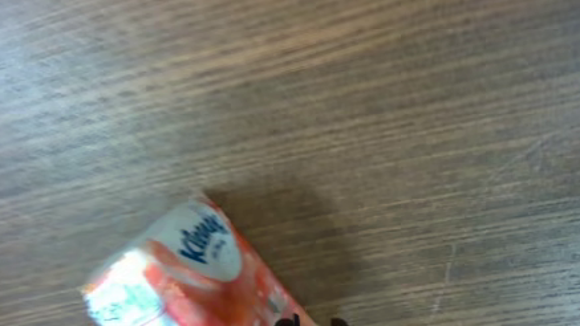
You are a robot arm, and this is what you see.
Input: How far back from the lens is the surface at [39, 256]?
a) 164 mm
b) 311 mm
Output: a
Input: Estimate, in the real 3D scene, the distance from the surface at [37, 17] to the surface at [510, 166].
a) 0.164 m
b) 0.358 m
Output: a
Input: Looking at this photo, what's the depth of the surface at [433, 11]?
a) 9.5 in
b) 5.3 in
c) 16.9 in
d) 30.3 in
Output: b
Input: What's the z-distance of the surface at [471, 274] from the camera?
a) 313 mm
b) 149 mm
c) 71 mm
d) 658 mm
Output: b
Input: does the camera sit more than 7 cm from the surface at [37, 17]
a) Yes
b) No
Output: a
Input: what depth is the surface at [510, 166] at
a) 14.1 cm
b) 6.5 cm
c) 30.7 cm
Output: a
